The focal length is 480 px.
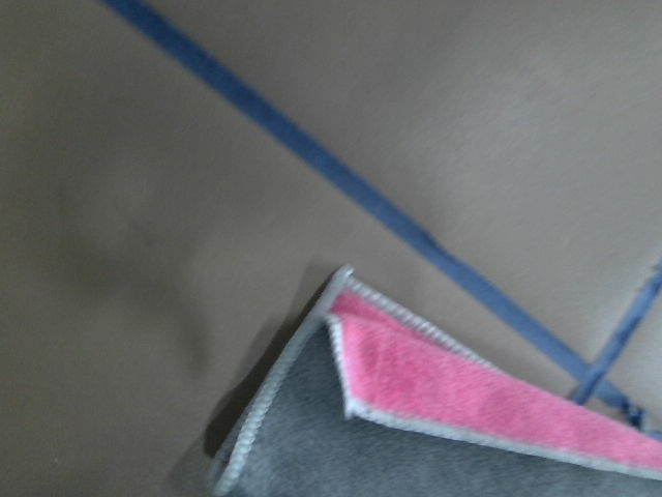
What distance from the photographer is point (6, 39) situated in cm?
17.0

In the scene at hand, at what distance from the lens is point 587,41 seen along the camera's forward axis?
219mm

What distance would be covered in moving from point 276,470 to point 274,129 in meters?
0.14

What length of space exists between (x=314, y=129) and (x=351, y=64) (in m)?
0.03

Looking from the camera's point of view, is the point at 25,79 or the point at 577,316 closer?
the point at 25,79

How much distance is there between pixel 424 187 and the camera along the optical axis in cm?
20.9

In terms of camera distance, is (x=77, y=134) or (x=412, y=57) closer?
(x=77, y=134)

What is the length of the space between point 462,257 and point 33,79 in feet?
0.60

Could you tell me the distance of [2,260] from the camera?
0.18 meters

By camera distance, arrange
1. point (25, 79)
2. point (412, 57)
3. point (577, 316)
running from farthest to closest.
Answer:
point (577, 316) > point (412, 57) > point (25, 79)

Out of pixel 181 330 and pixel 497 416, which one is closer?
pixel 181 330

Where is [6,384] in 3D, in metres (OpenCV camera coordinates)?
(-0.122, 0.050, 0.180)

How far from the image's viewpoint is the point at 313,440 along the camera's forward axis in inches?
8.02

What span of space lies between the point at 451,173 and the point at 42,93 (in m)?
0.16

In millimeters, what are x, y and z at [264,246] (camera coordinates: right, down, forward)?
(-27, -2, 196)

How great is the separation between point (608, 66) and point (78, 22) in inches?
8.90

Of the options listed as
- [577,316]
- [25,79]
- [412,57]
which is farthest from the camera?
[577,316]

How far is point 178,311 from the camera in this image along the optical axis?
191 mm

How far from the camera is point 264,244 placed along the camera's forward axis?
0.643 feet

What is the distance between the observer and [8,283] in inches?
6.98

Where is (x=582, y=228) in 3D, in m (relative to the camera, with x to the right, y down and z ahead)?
(0.119, -0.011, 0.228)

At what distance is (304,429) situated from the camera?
20.3cm

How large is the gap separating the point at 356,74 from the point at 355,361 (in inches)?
4.71
